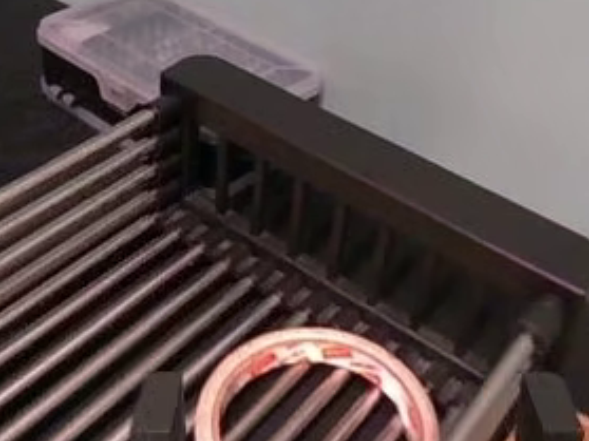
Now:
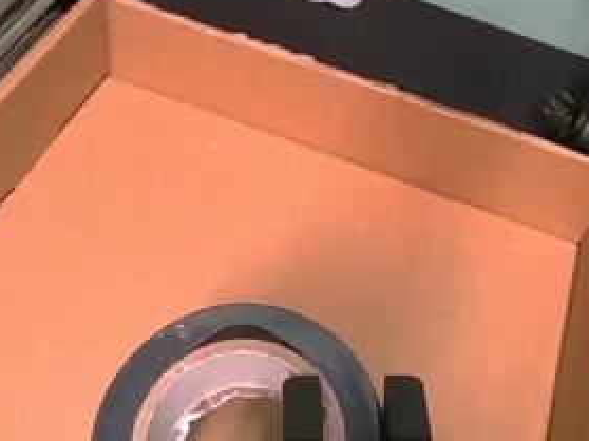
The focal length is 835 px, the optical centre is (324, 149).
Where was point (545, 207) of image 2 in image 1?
out of view
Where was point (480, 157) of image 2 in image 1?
out of view
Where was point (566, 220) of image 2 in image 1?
out of view
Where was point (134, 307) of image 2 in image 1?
out of view
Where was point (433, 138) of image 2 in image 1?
out of view
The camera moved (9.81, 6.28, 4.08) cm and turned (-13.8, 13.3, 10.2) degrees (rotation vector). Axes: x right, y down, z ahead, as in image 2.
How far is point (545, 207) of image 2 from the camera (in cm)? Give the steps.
Match in image 1: out of view, so can't triangulate
Estimated depth ≈ 29.1 cm
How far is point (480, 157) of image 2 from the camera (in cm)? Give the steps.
Match in image 1: out of view, so can't triangulate
Estimated depth ≈ 28.6 cm
